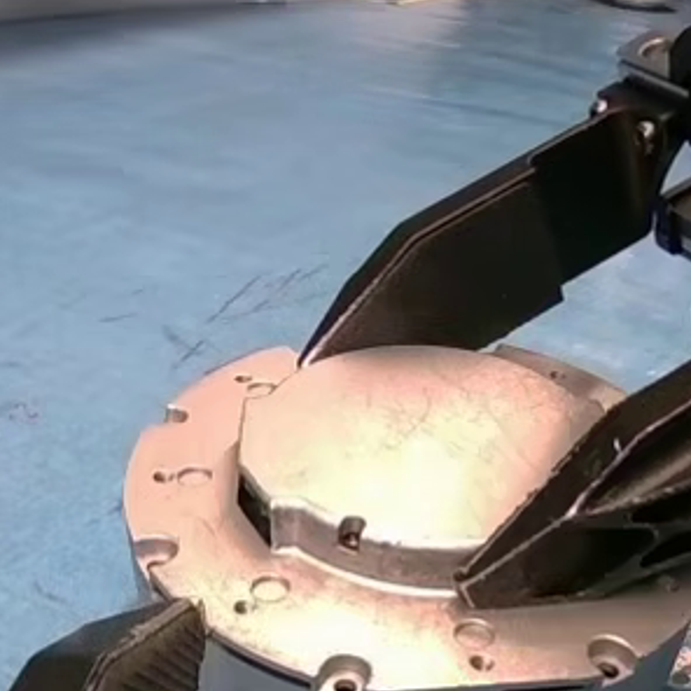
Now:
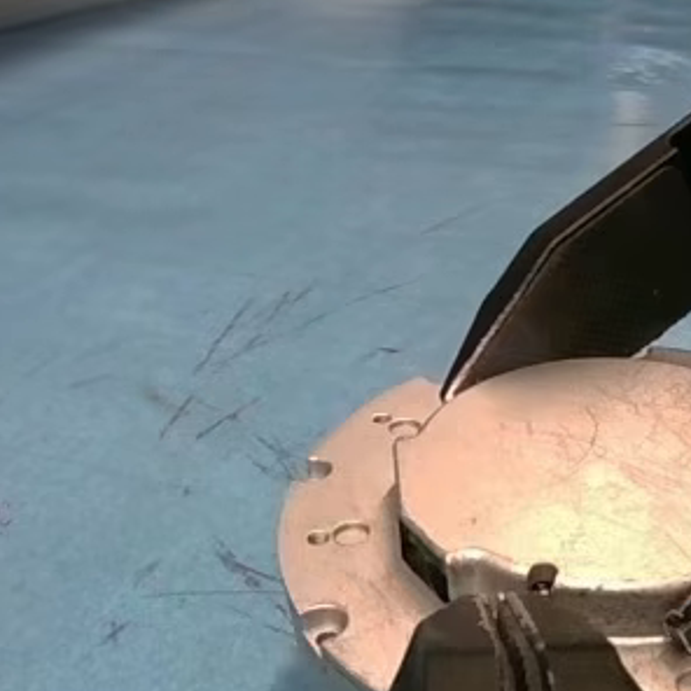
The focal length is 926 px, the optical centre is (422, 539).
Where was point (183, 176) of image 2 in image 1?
[215, 164]
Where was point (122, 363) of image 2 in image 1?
[146, 307]
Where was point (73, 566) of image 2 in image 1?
[89, 454]
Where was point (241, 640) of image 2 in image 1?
hidden
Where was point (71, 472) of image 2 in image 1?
[93, 385]
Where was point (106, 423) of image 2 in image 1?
[127, 352]
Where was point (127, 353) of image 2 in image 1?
[150, 300]
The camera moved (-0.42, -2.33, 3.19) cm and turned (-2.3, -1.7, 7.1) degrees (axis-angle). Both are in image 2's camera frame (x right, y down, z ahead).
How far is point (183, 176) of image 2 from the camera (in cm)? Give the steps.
Same point in image 1: (215, 164)
Lens distortion: small
With the camera's turn undone = (215, 164) rotated by (2.3, 1.7, -7.1) degrees = (193, 150)
Shift in y = 150 - 176 = -26 px
Pixels from centre = 150 - 539 = -389 px
Depth = (focal length · move down - pixels from centre · move ahead) / shift = (926 · (-2.33) - (-389) · 3.19) / (-26) = (-2157.58 - (-1240.91)) / (-26) = -916.67 / (-26) = 35.3 cm
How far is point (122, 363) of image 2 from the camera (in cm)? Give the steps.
Same point in image 1: (146, 307)
Lens distortion: small
With the camera's turn undone = (146, 307) rotated by (2.3, 1.7, -7.1) degrees = (144, 304)
Shift in y = 304 - 363 = -59 px
Pixels from centre = 304 - 539 = -235 px
Depth = (focal length · move down - pixels from centre · move ahead) / shift = (926 · (-2.33) - (-235) · 3.19) / (-59) = (-2157.58 - (-749.65)) / (-59) = -1407.93 / (-59) = 23.9 cm
